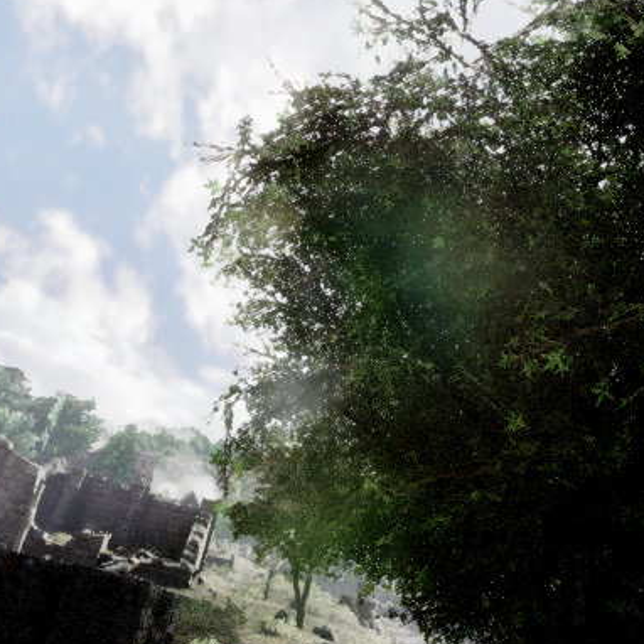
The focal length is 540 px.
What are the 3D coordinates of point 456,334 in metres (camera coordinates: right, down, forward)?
(1.02, 0.09, 4.31)

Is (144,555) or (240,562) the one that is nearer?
(144,555)

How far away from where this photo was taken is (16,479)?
2726 cm

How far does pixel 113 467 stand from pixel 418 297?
2177 inches

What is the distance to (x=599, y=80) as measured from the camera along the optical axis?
14.9 ft

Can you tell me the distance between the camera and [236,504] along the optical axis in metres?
26.3

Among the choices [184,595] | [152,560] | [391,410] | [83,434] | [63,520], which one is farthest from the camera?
[83,434]

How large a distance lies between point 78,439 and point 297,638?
188ft

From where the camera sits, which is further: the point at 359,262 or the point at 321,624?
the point at 321,624

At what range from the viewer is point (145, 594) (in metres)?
8.61

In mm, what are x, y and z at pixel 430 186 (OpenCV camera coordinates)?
(751, -960, 3842)

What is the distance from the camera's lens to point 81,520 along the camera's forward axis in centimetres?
3538

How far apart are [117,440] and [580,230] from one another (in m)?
56.1

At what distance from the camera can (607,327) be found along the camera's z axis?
8.32 feet

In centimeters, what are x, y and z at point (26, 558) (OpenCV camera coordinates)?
(-497, 396, 879)

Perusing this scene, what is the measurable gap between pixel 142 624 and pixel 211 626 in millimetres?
13455

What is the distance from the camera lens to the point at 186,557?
28.3 meters

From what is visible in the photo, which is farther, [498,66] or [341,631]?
[341,631]

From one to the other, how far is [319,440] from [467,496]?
6.18ft

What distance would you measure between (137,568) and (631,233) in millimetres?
28469

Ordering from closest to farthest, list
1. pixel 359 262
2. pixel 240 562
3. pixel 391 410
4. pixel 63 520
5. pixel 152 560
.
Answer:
pixel 359 262
pixel 391 410
pixel 152 560
pixel 63 520
pixel 240 562

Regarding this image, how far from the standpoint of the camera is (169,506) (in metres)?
36.8

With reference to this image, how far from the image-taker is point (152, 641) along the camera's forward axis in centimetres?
1223
